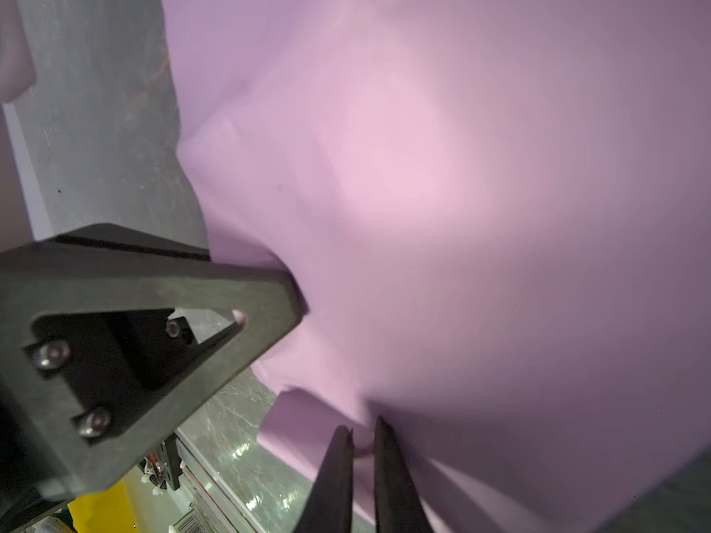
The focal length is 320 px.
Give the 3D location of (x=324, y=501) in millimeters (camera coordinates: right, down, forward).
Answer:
(-6, 44, 66)

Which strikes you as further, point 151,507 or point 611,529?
point 151,507

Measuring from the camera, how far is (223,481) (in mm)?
243

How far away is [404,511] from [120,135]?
0.804 ft

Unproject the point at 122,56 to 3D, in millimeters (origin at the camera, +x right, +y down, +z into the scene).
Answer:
(-125, -106, 173)

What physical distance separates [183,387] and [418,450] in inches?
2.72

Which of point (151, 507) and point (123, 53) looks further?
point (151, 507)

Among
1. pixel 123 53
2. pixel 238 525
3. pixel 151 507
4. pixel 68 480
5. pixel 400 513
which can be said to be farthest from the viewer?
pixel 151 507

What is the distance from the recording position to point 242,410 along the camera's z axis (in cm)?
18.7

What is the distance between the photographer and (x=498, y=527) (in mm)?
84

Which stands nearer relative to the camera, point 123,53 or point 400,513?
point 400,513

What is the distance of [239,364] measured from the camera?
0.094 meters

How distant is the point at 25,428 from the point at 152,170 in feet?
0.455

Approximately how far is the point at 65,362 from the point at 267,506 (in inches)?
6.44

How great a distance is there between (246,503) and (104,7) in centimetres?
29.1

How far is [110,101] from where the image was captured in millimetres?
201

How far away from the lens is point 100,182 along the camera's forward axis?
0.847ft

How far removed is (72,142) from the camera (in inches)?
11.23

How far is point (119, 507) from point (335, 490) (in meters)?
0.842

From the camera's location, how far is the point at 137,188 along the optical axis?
208 millimetres

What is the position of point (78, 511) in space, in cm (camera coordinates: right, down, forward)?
(-49.5, 41.0, 59.5)

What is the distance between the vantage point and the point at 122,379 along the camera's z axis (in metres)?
0.098

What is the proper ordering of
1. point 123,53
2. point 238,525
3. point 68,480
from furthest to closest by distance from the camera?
1. point 238,525
2. point 123,53
3. point 68,480
